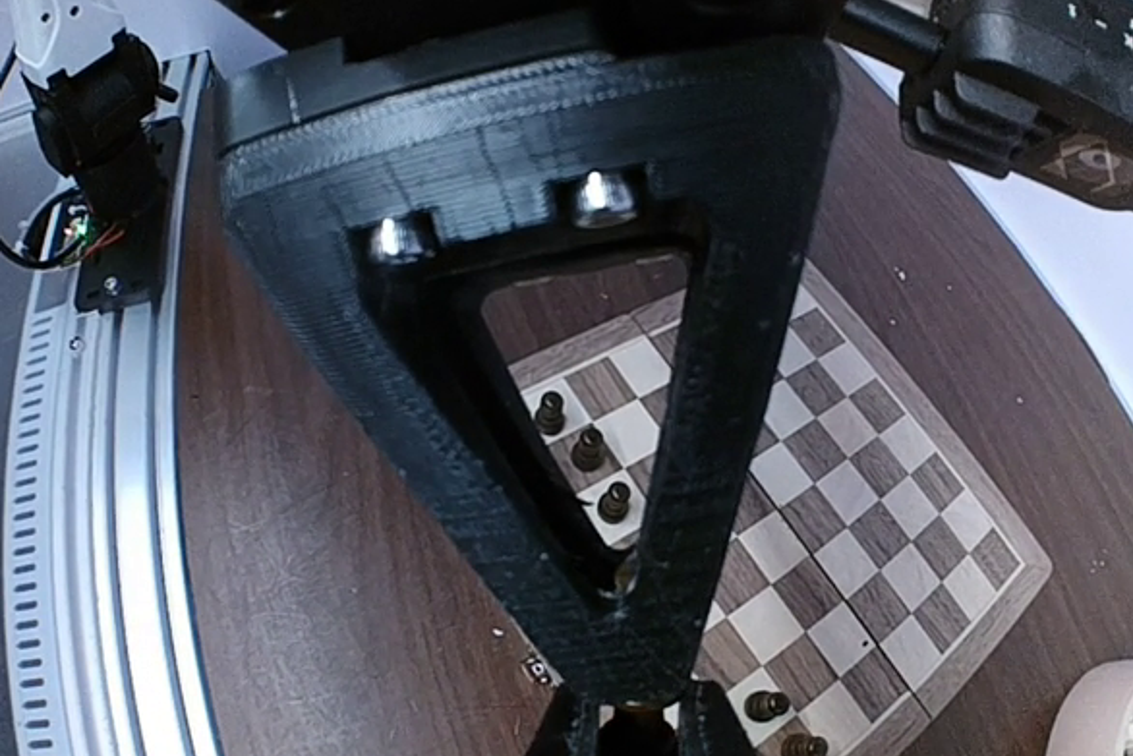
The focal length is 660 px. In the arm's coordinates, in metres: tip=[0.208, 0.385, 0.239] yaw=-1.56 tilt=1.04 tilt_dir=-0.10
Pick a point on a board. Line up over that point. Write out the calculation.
Board: at (878, 571)
Going straight down, the gripper lands at: (638, 711)
Error right in the image ≈ 0.172 m
Error up in the image ≈ 0.085 m
Image right, in the arm's axes = (cos(yaw), sin(yaw)) = (cos(-1.56), sin(-1.56)) = (0.011, -1.000)
Image up, in the arm's axes = (-sin(yaw), cos(yaw)) = (1.000, 0.011)
Move = error right * image right + error up * image up = 0.172 * (0.011, -1.000) + 0.085 * (1.000, 0.011) = (0.087, -0.171) m
Goal = tip + move = (0.208, 0.385) + (0.087, -0.171) = (0.295, 0.214) m
Distance to move = sqrt(0.087^2 + (-0.171)^2) = 0.192 m
Lined up already (within 0.02 m)? 0.192 >= 0.02, so no
